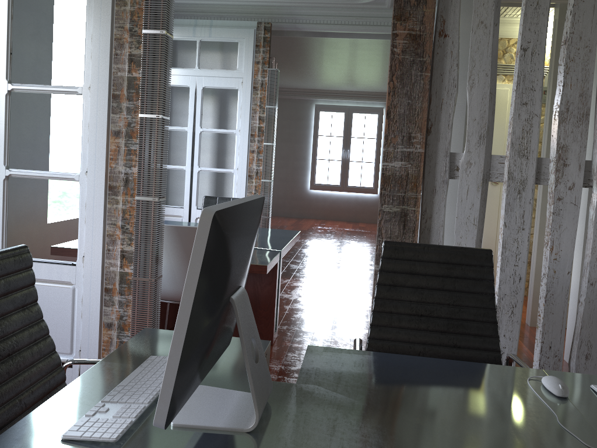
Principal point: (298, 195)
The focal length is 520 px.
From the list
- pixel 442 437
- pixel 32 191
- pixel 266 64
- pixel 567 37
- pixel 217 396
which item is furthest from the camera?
pixel 266 64

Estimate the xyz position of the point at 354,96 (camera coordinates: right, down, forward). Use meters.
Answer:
(1.29, -2.26, 11.85)

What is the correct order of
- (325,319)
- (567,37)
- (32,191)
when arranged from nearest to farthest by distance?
1. (567,37)
2. (32,191)
3. (325,319)

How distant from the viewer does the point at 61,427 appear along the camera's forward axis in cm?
106

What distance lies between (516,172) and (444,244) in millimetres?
518

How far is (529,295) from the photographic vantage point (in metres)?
4.59

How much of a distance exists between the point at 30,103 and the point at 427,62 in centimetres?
196

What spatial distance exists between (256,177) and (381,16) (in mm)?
2208

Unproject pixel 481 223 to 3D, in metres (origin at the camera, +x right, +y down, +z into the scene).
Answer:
(0.81, 0.12, 2.29)

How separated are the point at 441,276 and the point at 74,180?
183cm

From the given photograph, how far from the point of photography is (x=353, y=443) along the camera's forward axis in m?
1.08

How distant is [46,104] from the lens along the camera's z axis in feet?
8.53

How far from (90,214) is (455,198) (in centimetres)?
181

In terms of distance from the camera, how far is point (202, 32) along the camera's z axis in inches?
221

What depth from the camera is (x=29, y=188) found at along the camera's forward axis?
263cm

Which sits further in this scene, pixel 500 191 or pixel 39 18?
pixel 500 191

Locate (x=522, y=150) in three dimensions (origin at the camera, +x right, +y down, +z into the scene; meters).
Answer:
(0.97, -0.19, 2.24)

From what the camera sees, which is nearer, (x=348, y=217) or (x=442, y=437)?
(x=442, y=437)

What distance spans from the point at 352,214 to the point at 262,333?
854 cm

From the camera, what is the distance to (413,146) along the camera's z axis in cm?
226

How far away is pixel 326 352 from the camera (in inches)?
62.2

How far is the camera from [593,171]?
2.22 metres

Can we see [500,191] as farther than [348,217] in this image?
No
